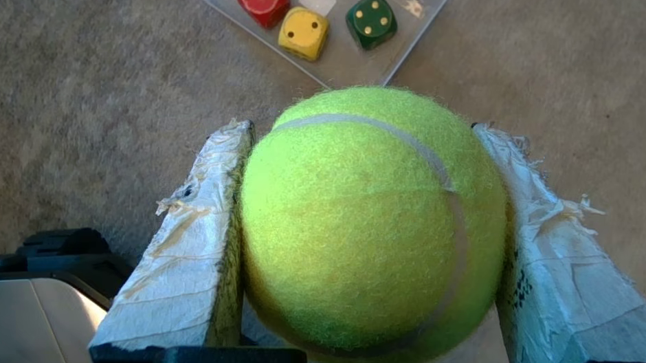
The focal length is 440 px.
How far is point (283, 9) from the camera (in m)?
0.548
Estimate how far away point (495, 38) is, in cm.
56.9
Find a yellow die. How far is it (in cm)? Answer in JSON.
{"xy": [304, 26], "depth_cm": 52.3}
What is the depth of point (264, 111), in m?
0.580
